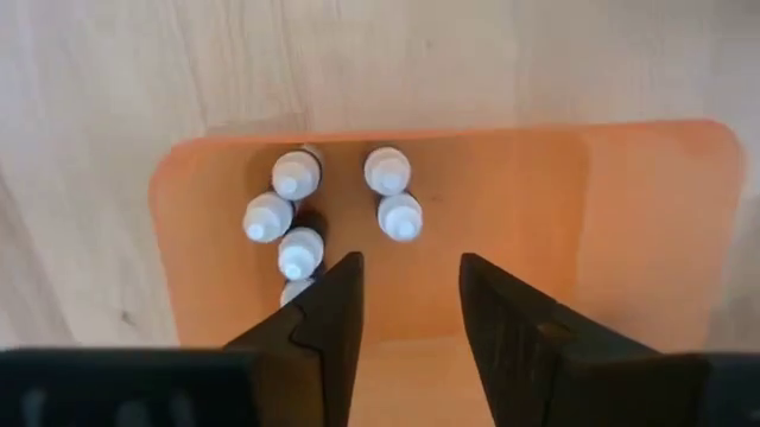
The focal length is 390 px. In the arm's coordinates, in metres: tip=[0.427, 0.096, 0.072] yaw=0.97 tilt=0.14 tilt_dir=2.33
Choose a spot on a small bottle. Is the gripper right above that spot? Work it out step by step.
Small bottle: at (386, 164)
Going straight down, the gripper lands at: (403, 237)
Offset right in the picture ≈ -0.007 m
Offset up in the picture ≈ 0.028 m
Picture right, in the arm's axes = (cos(yaw), sin(yaw)) = (cos(0.97), sin(0.97)) = (0.565, 0.825)
Picture up, in the arm's axes = (-sin(yaw), cos(yaw)) = (-0.825, 0.565)
Move = offset right · picture right + offset up · picture up = -0.007 · (0.565, 0.825) + 0.028 · (-0.825, 0.565) = (-0.027, 0.010) m
Goal = tip + move = (0.427, 0.096) + (-0.027, 0.010) = (0.400, 0.106) m
Distance to move = √((-0.027)² + 0.010²) = 0.029 m
Lined up (within 0.02 m)? 0.029 ≥ 0.02, so no
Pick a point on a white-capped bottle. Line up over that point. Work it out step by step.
White-capped bottle: at (297, 171)
Going straight down, the gripper lands at: (403, 237)
Offset right in the picture ≈ -0.038 m
Offset up in the picture ≈ 0.026 m
Picture right, in the arm's axes = (cos(yaw), sin(yaw)) = (cos(0.97), sin(0.97)) = (0.565, 0.825)
Picture up, in the arm's axes = (-sin(yaw), cos(yaw)) = (-0.825, 0.565)
Move = offset right · picture right + offset up · picture up = -0.038 · (0.565, 0.825) + 0.026 · (-0.825, 0.565) = (-0.043, -0.017) m
Goal = tip + move = (0.427, 0.096) + (-0.043, -0.017) = (0.384, 0.079) m
Distance to move = √((-0.043)² + (-0.017)²) = 0.046 m
Lined up already (within 0.02 m)? 0.046 ≥ 0.02, so no
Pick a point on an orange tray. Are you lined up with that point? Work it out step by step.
Orange tray: at (591, 206)
Going straight down, the gripper lands at: (403, 237)
Offset right in the picture ≈ 0.098 m
Offset up in the picture ≈ 0.003 m
Picture right, in the arm's axes = (cos(yaw), sin(yaw)) = (cos(0.97), sin(0.97)) = (0.565, 0.825)
Picture up, in the arm's axes = (-sin(yaw), cos(yaw)) = (-0.825, 0.565)
Move = offset right · picture right + offset up · picture up = 0.098 · (0.565, 0.825) + 0.003 · (-0.825, 0.565) = (0.053, 0.083) m
Goal = tip + move = (0.427, 0.096) + (0.053, 0.083) = (0.480, 0.179) m
Distance to move = √(0.053² + 0.083²) = 0.098 m
Lined up (within 0.02 m)? 0.098 ≥ 0.02, so no
